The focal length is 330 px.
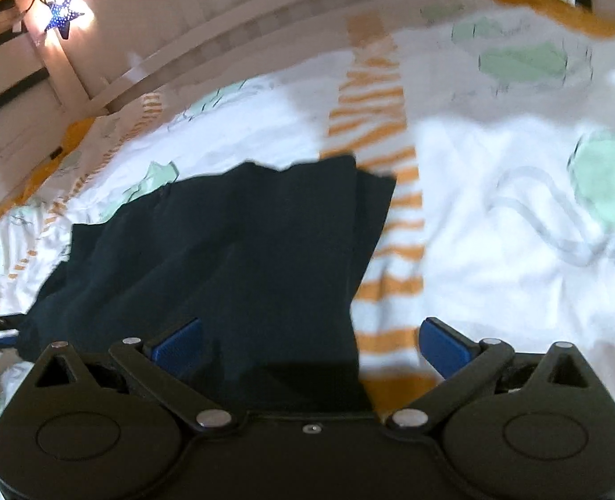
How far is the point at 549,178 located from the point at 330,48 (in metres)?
0.698

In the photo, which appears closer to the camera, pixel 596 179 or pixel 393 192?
pixel 596 179

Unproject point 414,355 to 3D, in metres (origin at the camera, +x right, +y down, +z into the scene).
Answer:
(0.049, 0.049, 0.142)

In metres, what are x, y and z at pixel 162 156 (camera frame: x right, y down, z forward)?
(-0.285, -0.182, 0.591)

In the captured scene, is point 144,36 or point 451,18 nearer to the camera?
point 451,18

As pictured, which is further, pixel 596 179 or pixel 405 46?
pixel 405 46

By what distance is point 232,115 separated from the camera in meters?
0.568

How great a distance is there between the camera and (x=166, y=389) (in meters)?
0.065

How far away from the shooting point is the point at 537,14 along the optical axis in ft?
1.298

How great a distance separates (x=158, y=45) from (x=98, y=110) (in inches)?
17.85

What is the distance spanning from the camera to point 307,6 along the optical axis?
873mm

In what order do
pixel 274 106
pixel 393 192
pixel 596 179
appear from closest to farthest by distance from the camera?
pixel 596 179
pixel 393 192
pixel 274 106

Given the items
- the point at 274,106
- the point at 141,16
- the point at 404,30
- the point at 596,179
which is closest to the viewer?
the point at 596,179

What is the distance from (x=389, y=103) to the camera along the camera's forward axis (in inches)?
14.33

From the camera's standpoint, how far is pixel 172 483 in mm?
39

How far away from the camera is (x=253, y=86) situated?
0.668 m

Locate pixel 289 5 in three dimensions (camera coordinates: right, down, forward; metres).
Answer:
(-0.064, -0.799, 0.874)

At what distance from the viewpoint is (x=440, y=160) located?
235 millimetres

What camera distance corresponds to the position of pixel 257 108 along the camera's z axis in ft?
1.747

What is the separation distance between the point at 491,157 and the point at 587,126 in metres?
0.105

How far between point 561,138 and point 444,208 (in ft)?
0.405

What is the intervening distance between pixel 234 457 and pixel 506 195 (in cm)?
20.3

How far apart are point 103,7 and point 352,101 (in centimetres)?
131.1
